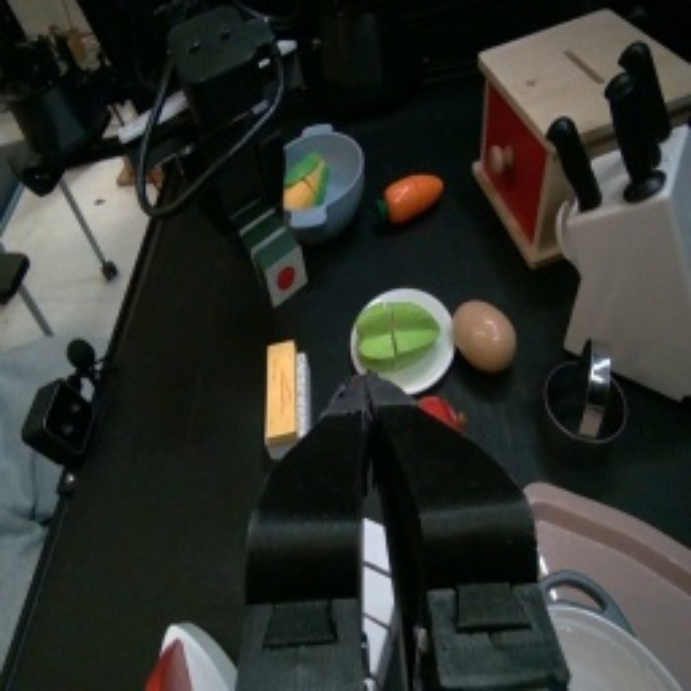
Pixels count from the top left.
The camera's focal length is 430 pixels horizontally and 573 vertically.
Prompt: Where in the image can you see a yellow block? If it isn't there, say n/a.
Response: (282, 395)

